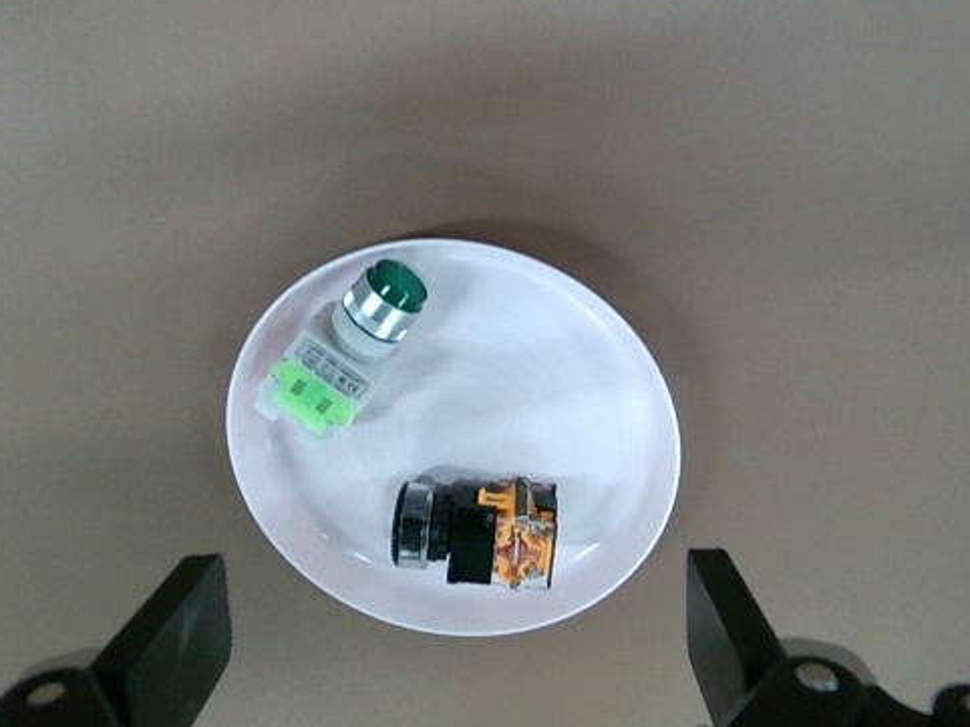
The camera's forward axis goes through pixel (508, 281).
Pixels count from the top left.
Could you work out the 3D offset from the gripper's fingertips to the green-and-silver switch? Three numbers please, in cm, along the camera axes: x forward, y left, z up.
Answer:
(12.5, 4.7, 3.8)
